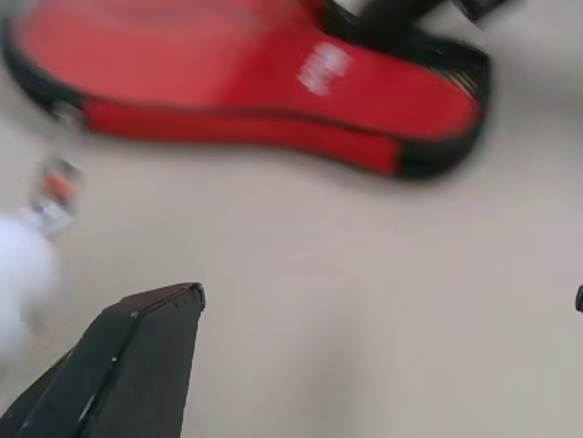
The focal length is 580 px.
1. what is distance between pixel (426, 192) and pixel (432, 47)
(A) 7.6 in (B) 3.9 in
B
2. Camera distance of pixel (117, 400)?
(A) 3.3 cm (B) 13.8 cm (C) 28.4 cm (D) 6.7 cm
D
